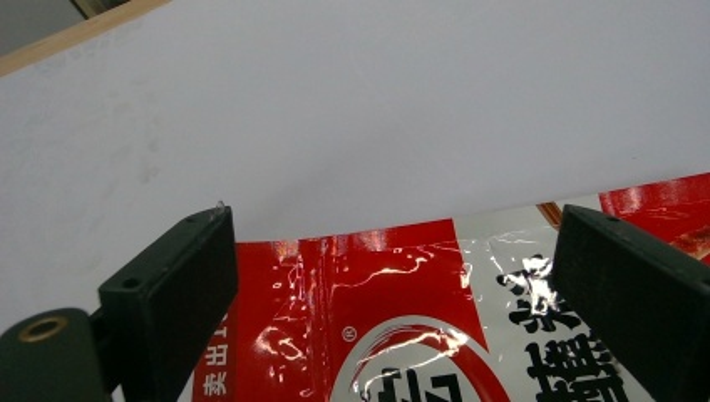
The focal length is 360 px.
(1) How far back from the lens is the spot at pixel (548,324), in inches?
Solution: It's 5 inches away.
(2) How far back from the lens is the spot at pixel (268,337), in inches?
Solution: It's 5 inches away.
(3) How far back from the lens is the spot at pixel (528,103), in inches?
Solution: It's 8 inches away.
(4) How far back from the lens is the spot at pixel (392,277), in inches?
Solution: It's 6 inches away.
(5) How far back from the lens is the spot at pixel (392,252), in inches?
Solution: It's 6 inches away.
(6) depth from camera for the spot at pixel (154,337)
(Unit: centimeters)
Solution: The depth is 6 centimeters.
